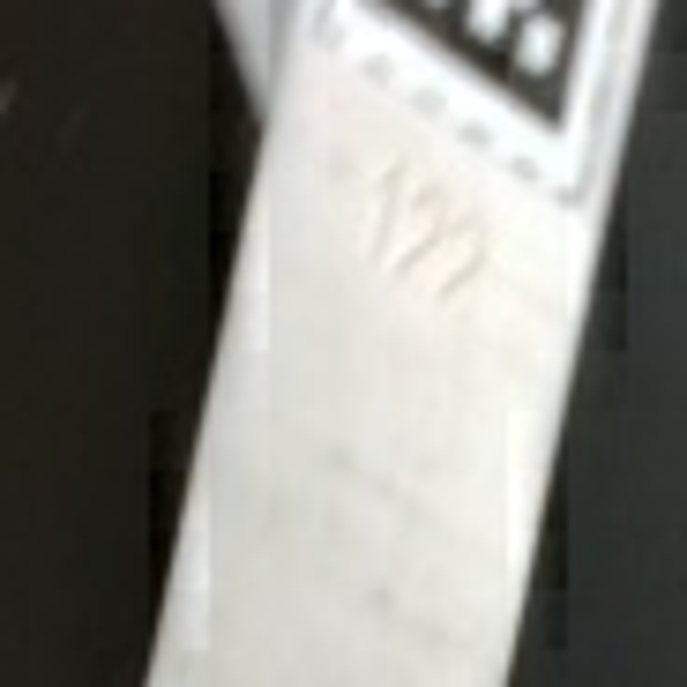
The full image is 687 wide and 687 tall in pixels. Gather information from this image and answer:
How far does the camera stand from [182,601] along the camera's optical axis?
0.11m

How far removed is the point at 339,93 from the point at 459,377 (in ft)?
0.06

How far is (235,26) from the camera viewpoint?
13.8 cm

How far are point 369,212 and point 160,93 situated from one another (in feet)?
0.13

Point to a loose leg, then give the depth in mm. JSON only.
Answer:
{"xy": [406, 347], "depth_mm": 106}

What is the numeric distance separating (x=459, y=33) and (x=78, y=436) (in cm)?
5.5

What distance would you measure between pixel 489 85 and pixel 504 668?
3.0cm

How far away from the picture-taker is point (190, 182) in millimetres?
138

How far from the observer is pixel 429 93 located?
10.7 cm

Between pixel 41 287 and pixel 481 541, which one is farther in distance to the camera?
pixel 41 287

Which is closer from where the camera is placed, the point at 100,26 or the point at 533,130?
the point at 533,130

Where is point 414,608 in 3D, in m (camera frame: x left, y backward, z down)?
(-0.006, -0.105, 0.013)

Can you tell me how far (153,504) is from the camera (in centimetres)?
13.8

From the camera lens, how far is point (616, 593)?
0.14 m

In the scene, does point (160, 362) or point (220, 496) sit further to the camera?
point (160, 362)

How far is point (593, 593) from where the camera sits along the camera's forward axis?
13.5 centimetres

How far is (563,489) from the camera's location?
13.5cm

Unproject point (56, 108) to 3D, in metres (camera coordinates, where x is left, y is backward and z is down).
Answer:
(0.031, -0.139, -0.015)
